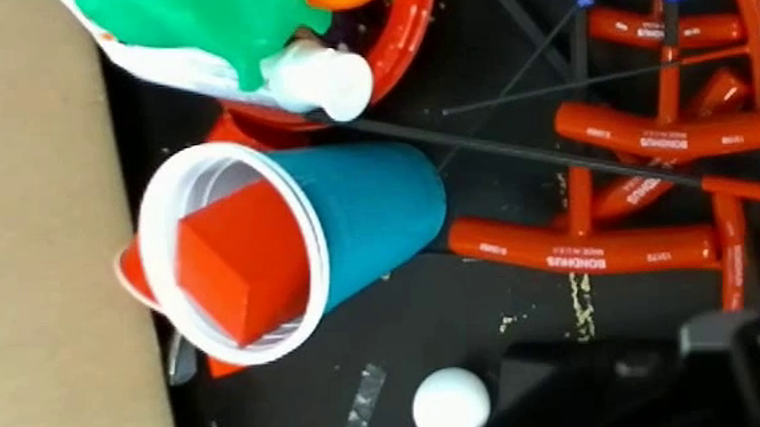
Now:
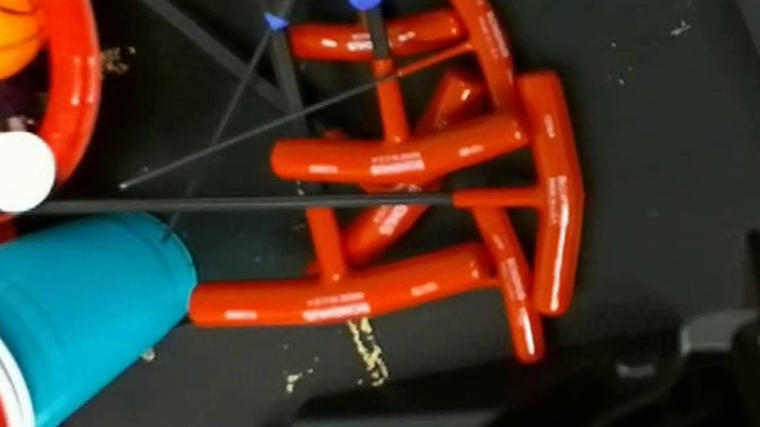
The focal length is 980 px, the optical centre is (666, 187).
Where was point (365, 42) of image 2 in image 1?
[654, 30]
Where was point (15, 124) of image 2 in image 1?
[345, 50]
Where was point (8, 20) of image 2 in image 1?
out of view
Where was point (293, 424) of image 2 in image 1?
[500, 361]
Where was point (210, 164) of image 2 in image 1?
[490, 115]
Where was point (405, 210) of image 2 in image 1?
[654, 184]
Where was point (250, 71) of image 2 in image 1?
[547, 41]
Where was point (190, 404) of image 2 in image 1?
[410, 327]
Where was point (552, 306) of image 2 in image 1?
out of view
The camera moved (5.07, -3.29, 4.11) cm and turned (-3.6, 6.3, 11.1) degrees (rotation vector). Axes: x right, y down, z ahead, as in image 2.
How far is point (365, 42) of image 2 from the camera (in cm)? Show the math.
Match in image 1: (654, 30)
Lens distortion: small
Corrected for the turn = (654, 30) rotated by (3.6, -6.3, -11.1) degrees = (509, -19)
Disparity in x = 509 − 365 = 144 px
Pixels from centre = 509 − 666 = -157 px
Depth = (focal length × move right − pixels from centre × move ahead) / disparity = (980 × 5.07 − (-157) × 4.11) / 144 = (4968.6 − (-645.27)) / 144 = 5613.87 / 144 = 39.0 cm
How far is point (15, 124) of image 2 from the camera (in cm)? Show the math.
Match in image 1: (345, 50)
Lens distortion: small
Corrected for the turn = (345, 50) rotated by (3.6, -6.3, -11.1) degrees = (190, 58)
Disparity in x = 190 − 15 = 175 px
Pixels from centre = 190 − 666 = -476 px
Depth = (focal length × move right − pixels from centre × move ahead) / disparity = (980 × 5.07 − (-476) × 4.11) / 175 = (4968.6 − (-1956.36)) / 175 = 6924.96 / 175 = 39.6 cm
